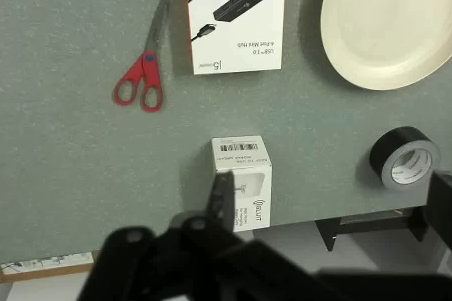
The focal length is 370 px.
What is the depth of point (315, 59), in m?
0.585
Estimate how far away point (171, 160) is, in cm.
63.6
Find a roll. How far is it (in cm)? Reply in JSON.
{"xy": [411, 168], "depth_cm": 72.3}
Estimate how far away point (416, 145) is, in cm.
65.0
